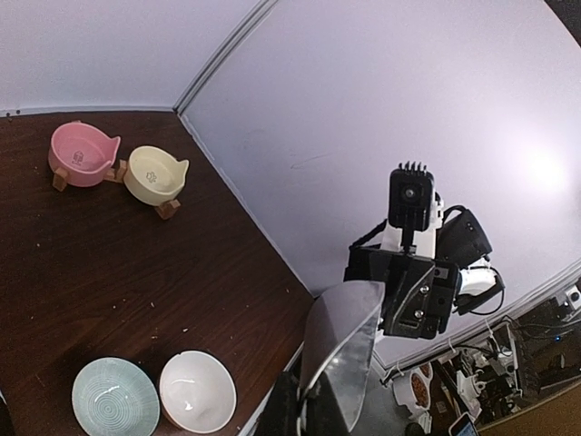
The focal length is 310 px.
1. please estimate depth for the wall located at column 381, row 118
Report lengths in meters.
0.667
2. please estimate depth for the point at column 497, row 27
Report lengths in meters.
0.499
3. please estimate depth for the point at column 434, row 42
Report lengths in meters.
0.570
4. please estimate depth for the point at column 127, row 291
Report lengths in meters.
0.421
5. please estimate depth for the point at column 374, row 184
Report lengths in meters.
0.715
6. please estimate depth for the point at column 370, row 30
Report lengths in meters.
0.614
